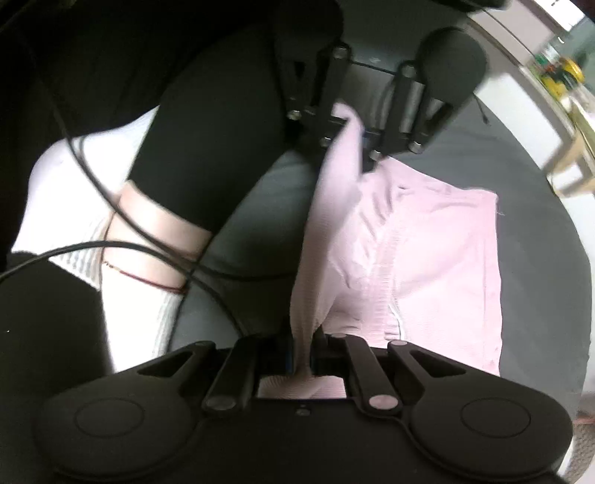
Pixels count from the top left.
Out of the pink garment at (439,253) and the surface at (142,215), closest to the camera is the surface at (142,215).
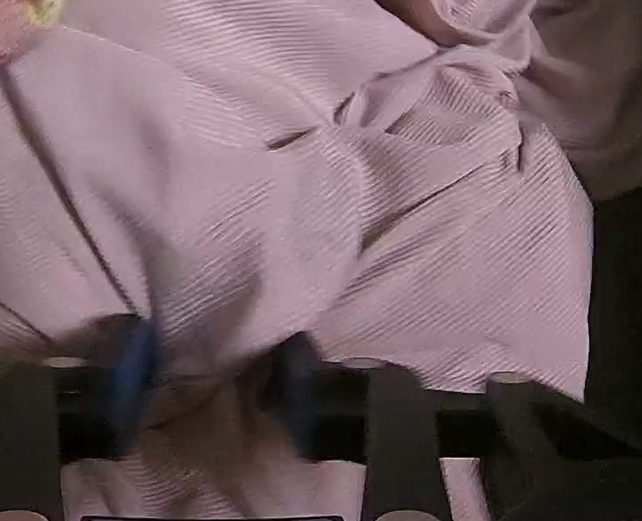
Out of the surface at (147,29) and the surface at (480,49), closest to the camera is the surface at (147,29).
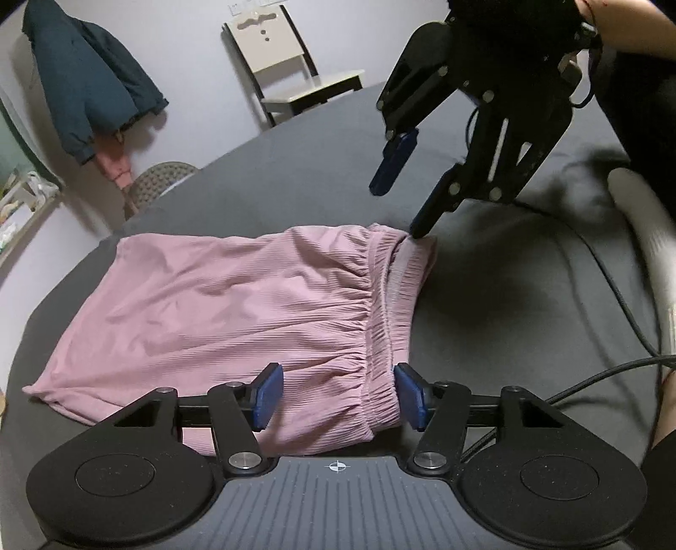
Out of the surface at (337,181) and the surface at (242,430), closest to the camera is the surface at (242,430).
